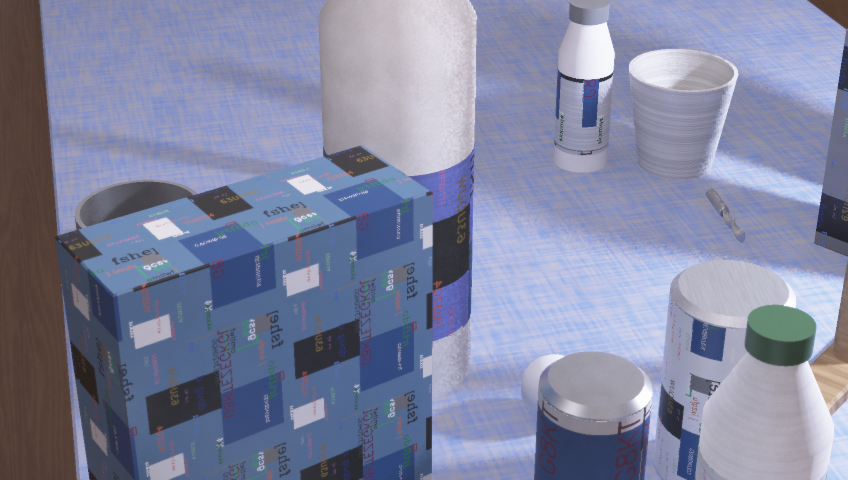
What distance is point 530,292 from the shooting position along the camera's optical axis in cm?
101.1

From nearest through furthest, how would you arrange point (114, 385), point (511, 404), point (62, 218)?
point (114, 385), point (511, 404), point (62, 218)

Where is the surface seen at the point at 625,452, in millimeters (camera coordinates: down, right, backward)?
(98, 93, -683)

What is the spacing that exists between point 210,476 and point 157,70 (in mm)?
720

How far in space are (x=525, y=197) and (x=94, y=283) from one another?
54.9 centimetres

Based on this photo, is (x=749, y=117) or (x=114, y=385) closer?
(x=114, y=385)

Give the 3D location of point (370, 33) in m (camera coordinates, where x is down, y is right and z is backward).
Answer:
(-0.110, -0.028, -0.786)

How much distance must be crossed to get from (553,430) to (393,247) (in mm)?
113

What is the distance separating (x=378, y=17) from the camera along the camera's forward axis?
785 millimetres

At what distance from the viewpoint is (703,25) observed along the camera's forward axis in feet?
4.716

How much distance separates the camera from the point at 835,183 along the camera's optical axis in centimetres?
103.7

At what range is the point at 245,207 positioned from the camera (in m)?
0.679

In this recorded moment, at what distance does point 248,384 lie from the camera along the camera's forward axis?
0.677 m

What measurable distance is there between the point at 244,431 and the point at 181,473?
35mm

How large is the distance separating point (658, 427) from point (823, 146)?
0.464 m

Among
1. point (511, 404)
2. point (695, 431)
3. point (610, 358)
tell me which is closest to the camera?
point (610, 358)

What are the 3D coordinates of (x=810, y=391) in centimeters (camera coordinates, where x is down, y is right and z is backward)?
(6.7, 17.2, -66.0)

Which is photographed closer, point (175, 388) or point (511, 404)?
point (175, 388)

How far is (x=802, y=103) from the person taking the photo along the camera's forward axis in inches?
50.39

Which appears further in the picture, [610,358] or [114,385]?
[610,358]

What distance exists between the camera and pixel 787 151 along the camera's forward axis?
47.20 inches

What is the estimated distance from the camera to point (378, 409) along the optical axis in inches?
28.86

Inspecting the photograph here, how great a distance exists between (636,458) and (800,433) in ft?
0.254
